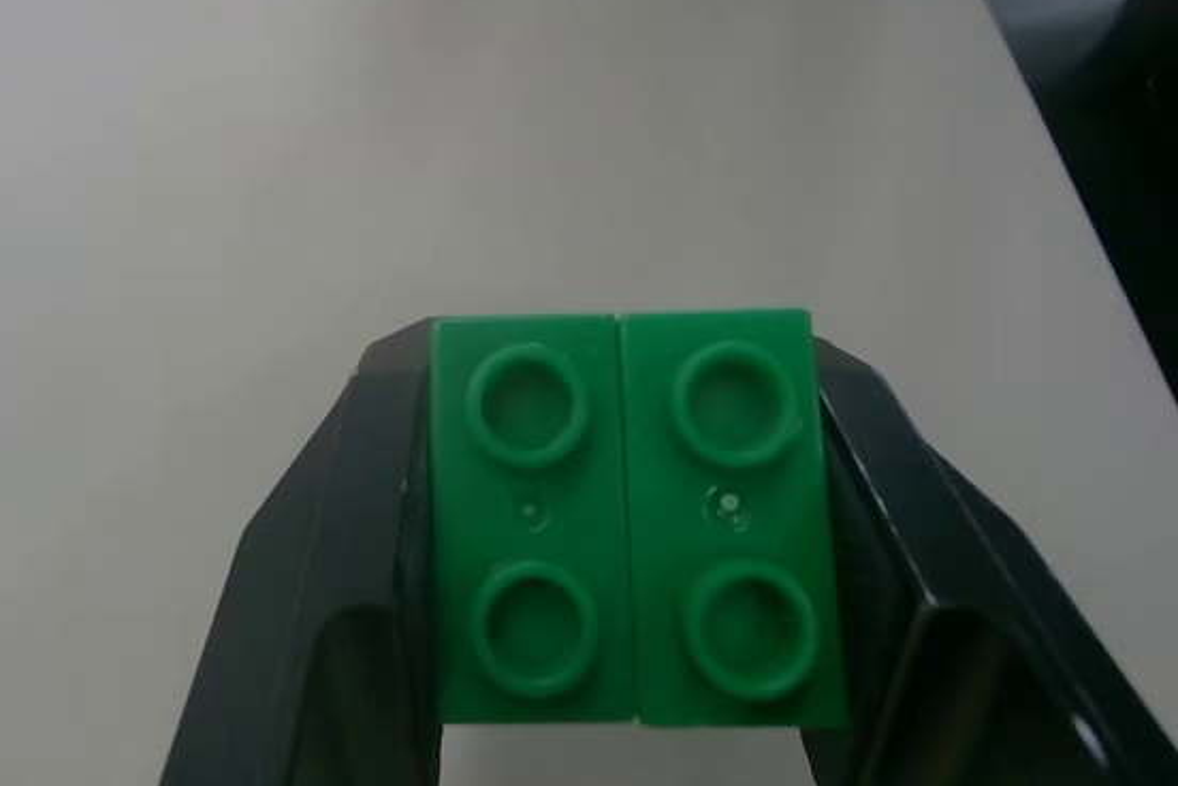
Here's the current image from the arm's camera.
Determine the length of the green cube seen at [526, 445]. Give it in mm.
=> Approximately 33 mm.
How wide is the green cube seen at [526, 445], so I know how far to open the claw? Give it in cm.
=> Best guess: 1.6 cm.
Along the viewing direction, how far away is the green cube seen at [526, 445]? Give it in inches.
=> The camera is 2.8 in from the green cube seen at [526, 445].
